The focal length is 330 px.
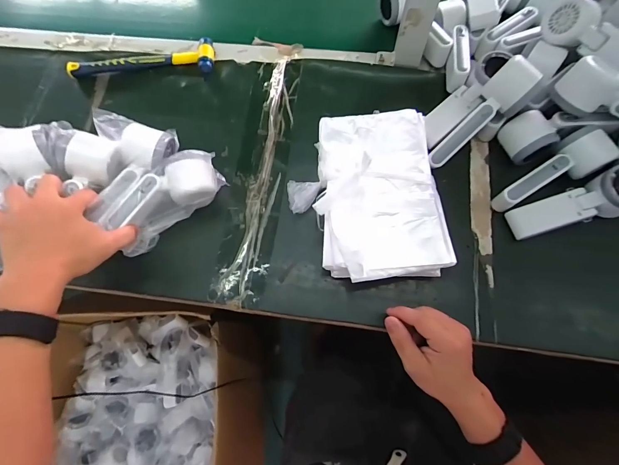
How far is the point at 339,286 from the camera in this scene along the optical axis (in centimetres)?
44.1

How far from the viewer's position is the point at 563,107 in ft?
1.483

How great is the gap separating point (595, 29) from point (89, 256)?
0.681m

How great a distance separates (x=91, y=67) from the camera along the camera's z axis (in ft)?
1.831

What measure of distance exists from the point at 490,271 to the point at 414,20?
1.160 feet

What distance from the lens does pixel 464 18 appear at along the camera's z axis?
51.1 cm

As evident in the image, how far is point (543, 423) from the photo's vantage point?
35.11 inches

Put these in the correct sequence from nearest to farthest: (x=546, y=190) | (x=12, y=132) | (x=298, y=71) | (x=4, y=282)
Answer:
(x=4, y=282) < (x=12, y=132) < (x=546, y=190) < (x=298, y=71)

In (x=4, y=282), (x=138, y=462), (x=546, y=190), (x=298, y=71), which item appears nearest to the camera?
(x=4, y=282)

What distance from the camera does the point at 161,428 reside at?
2.514 ft

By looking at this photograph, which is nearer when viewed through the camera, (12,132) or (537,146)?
(12,132)

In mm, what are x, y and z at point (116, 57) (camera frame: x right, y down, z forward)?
(-333, -301, 573)

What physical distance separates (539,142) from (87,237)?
562 mm

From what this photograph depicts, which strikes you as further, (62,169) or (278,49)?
(278,49)

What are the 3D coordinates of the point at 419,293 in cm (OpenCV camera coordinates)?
(14.5, 7.9, 43.6)

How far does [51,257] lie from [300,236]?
278 millimetres

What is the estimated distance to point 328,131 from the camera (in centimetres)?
44.9

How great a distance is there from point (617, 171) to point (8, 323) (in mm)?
674

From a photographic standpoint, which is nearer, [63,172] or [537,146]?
[63,172]

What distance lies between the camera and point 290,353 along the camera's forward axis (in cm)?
107.5

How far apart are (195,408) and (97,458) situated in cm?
27.1

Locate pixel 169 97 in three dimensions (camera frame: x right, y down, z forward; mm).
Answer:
(-230, -221, 546)

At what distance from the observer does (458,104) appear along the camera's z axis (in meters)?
0.478
